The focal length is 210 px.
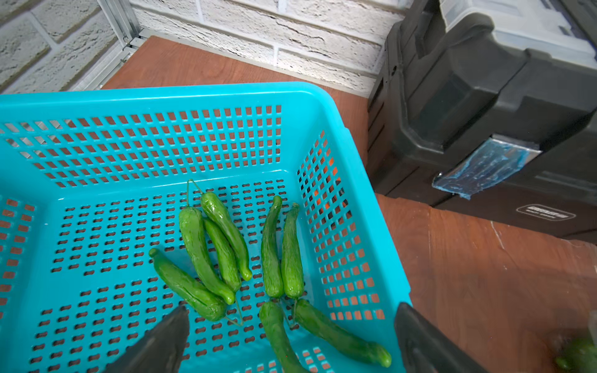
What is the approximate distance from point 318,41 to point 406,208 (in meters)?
0.29

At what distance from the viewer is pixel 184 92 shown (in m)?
0.19

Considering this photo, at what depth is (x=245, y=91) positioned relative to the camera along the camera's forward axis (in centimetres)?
20.3

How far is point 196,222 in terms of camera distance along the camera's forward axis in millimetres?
225

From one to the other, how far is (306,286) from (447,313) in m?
0.17

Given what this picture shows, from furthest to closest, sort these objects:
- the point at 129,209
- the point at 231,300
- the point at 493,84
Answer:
1. the point at 129,209
2. the point at 231,300
3. the point at 493,84

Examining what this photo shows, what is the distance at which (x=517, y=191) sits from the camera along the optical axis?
0.22 metres

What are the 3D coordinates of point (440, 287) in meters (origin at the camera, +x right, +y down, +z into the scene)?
(0.177, 0.108, 0.253)

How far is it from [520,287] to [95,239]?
0.51 meters

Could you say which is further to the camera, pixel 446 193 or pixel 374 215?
pixel 446 193

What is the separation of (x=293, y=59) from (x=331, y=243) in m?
0.34

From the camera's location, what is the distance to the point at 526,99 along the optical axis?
0.492 feet

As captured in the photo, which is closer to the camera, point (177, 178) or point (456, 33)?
point (456, 33)

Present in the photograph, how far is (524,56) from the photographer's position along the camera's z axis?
145 mm

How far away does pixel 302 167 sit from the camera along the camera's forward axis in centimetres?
26.1

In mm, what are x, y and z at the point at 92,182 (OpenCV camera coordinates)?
(-229, -9, 236)

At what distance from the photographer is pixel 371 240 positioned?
0.516 feet

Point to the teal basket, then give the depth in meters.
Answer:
[193, 97], 0.195 meters

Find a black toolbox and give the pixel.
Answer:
[485,97]
